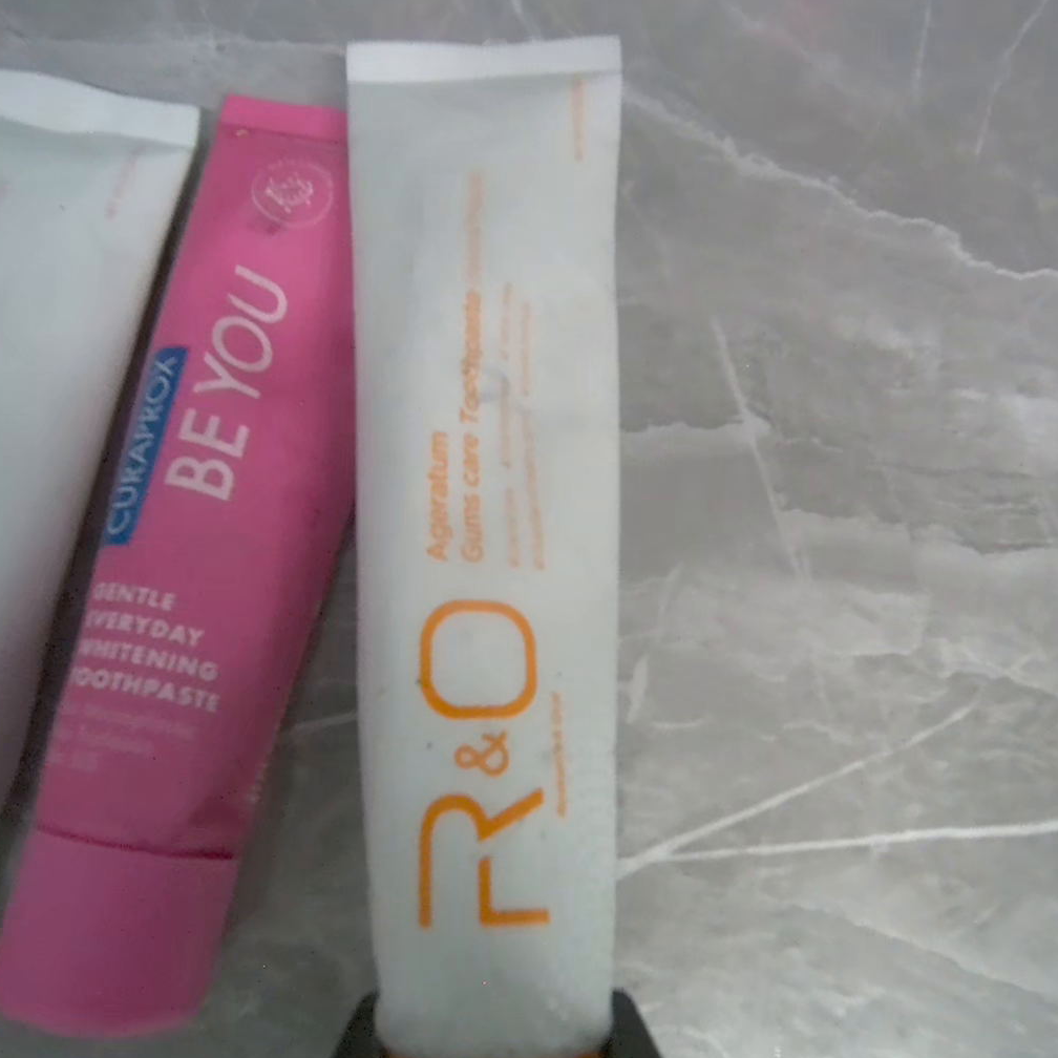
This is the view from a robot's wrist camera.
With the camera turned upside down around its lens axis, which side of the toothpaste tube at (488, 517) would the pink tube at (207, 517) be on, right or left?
right
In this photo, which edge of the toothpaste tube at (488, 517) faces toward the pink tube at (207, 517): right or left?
left
